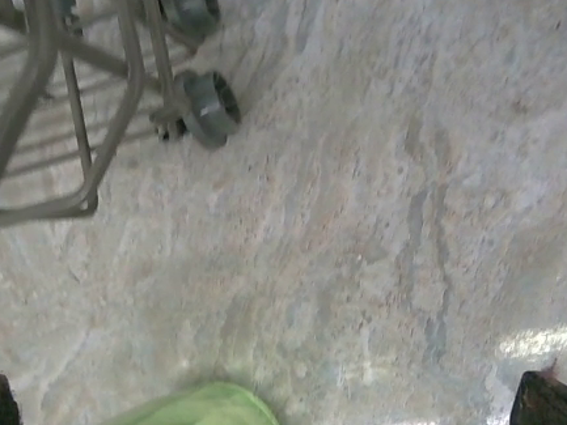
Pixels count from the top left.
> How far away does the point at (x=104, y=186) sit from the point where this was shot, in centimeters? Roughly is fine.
25 cm
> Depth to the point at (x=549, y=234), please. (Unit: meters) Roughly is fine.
0.21 m
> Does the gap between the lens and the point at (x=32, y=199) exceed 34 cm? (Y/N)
N
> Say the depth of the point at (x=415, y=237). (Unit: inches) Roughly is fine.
9 in
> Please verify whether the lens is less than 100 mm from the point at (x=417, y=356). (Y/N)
N
